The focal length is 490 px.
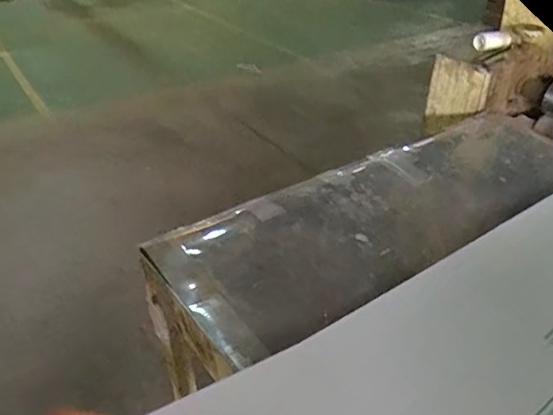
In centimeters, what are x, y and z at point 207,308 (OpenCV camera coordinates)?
(-9.2, 13.5, 65.9)

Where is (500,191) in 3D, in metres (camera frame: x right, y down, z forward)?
(0.427, -0.030, 0.930)

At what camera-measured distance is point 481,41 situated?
1227 millimetres

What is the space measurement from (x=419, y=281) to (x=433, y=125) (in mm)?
771

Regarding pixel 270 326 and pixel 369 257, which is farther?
pixel 369 257

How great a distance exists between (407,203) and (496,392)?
0.390 metres

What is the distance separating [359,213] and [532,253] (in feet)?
0.898

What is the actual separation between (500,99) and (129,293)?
51.37 inches

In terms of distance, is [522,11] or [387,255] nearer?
[387,255]

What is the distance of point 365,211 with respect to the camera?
0.850 m

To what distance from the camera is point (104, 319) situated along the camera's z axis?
168.5 cm

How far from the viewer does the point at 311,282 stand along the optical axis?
70.8 cm

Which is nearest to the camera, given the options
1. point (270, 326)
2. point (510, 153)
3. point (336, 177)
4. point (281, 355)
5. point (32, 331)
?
point (281, 355)

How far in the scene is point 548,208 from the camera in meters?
0.834

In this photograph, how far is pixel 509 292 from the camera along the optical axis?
671 mm

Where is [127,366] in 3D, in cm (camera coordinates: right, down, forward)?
(-53.0, 56.8, 175.3)

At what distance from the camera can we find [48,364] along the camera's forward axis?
1.708 metres

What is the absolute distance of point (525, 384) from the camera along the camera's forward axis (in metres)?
0.565

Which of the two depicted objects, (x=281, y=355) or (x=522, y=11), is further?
(x=522, y=11)

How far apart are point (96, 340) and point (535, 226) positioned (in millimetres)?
1445

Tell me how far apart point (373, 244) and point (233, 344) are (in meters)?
0.290

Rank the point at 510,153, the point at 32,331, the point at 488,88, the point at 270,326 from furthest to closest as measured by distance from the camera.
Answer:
1. the point at 32,331
2. the point at 488,88
3. the point at 510,153
4. the point at 270,326

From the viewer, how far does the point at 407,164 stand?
95.9 centimetres
